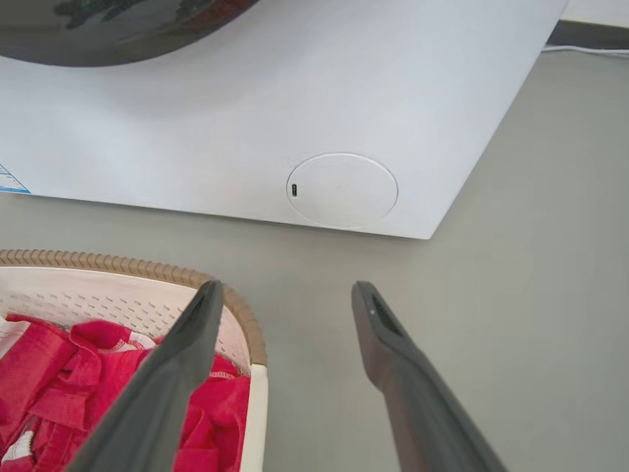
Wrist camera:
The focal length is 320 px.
Q1. Who's closer to the camera, the spot at pixel (565, 237) or the spot at pixel (581, 387)?
A1. The spot at pixel (581, 387)

Q2. What's the depth to the spot at pixel (36, 370)?
A2. 8.9 inches

Q3. distance camera the spot at pixel (72, 319)
A3. 9.9 inches

Q4. Tell me how far into the scene the spot at pixel (216, 455) sits, measured from the camera.
A4. 8.3 inches

